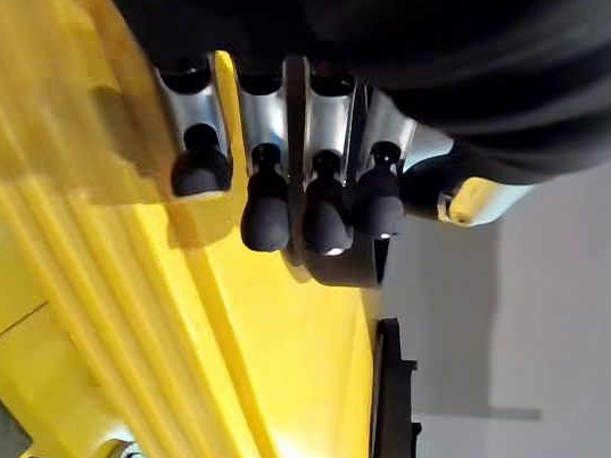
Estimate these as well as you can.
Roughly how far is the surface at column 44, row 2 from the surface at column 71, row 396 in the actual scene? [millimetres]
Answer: 609
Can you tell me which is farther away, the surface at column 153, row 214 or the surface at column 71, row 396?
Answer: surface at column 71, row 396
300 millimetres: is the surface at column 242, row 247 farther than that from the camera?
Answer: no
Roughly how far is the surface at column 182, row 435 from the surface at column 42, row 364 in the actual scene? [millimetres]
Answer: 490
